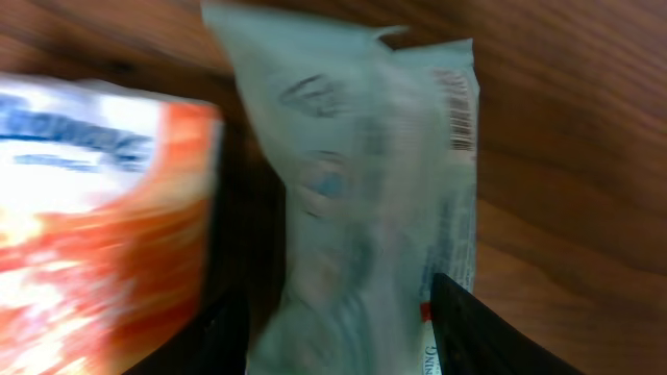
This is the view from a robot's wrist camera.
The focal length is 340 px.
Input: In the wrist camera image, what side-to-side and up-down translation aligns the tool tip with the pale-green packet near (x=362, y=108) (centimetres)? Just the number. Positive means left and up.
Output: (-0.9, 5.0)
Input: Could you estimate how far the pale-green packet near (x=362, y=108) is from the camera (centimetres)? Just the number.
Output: 10.2
